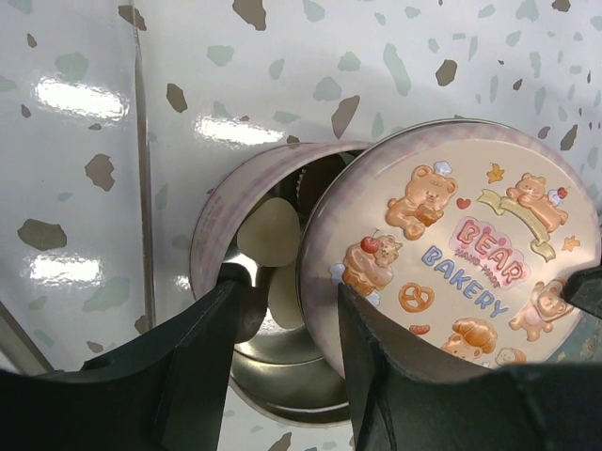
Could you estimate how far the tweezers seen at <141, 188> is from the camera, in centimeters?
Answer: 17.9
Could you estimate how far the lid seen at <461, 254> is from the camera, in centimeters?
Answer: 15.2
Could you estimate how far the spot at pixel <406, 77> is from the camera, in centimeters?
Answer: 22.5
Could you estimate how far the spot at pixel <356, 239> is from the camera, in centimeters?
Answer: 14.4
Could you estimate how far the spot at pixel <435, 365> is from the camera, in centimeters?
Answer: 7.0
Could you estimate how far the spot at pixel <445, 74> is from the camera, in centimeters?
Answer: 23.6
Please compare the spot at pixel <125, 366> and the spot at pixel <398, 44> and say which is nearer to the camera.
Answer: spot at pixel <125, 366>
